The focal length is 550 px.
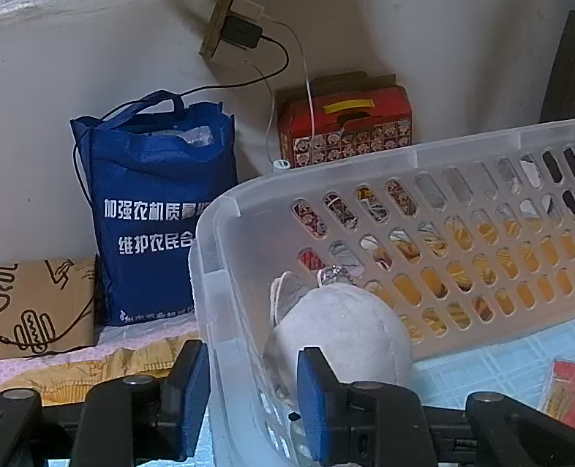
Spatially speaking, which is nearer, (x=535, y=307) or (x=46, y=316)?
(x=535, y=307)

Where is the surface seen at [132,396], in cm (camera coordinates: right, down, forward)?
(-2.8, 3.0, 9.5)

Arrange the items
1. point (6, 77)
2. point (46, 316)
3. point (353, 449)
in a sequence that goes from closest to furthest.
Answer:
point (353, 449), point (6, 77), point (46, 316)

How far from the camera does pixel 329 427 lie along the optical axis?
10.0 centimetres

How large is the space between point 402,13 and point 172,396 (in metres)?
1.065

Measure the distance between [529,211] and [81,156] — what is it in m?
0.736

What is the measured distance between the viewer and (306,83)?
39.59 inches

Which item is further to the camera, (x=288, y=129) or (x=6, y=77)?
(x=288, y=129)

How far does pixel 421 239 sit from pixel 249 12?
29.02 inches

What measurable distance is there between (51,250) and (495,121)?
1015 mm

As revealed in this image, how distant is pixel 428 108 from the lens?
113.1 cm

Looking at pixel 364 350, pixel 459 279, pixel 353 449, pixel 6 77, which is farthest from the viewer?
pixel 6 77

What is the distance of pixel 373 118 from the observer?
1042 mm

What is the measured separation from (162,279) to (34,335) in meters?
0.252

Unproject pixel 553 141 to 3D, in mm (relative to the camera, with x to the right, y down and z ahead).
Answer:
(153, -52, 283)

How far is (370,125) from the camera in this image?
1043 millimetres

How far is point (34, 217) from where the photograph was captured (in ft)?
3.028

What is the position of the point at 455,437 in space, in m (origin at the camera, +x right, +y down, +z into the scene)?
(0.030, 0.036, 0.089)

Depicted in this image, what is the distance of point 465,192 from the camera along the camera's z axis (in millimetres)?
285

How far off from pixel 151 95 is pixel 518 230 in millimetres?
746

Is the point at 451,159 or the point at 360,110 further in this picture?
the point at 360,110

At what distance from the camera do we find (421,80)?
1.097 metres

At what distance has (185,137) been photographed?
858mm
